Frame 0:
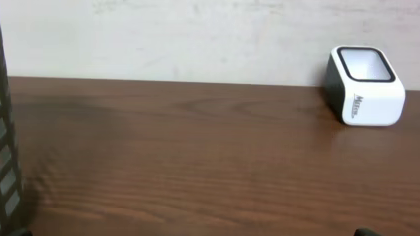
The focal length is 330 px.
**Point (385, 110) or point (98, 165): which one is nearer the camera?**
point (98, 165)

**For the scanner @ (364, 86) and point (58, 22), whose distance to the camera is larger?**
point (58, 22)

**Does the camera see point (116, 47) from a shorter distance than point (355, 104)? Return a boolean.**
false

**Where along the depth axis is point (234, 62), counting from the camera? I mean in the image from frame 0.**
23.6 inches

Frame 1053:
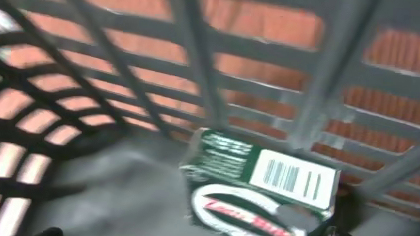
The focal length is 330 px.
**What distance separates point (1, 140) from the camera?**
6.7 inches

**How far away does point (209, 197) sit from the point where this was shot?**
6.6 inches

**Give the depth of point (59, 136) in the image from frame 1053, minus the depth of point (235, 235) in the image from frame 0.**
-3.3 inches

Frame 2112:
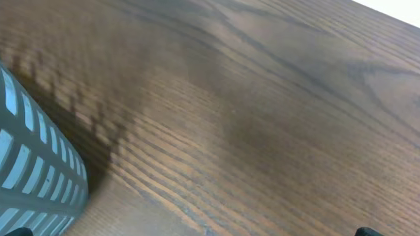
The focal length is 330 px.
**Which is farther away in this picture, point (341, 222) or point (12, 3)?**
point (12, 3)

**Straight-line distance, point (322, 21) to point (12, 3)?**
16.2 inches

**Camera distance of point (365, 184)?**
13.9 inches

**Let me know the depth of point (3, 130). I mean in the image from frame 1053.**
6.6 inches

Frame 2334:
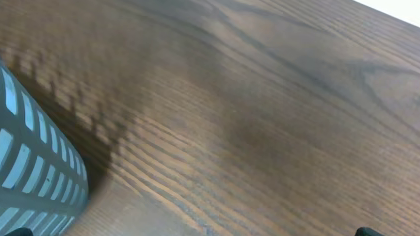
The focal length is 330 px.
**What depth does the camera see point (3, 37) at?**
16.1 inches

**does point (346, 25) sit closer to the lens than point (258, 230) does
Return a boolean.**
false

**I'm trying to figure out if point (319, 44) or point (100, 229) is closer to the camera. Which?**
point (100, 229)

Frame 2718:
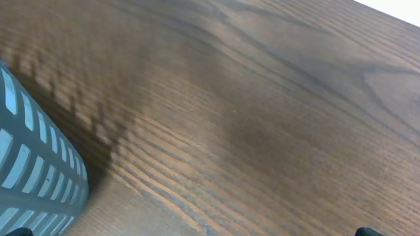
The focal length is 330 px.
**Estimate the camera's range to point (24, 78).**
15.5 inches

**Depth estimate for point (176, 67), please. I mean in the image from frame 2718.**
15.9 inches

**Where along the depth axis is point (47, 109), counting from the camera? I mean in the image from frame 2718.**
14.9 inches

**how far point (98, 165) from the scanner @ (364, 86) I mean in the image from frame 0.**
14.9 inches

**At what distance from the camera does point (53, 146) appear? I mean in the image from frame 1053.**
8.3 inches

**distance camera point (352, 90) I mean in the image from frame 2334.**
15.5 inches

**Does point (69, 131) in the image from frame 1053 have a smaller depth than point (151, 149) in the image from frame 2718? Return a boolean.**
true

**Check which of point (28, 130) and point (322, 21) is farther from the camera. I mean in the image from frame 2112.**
point (322, 21)

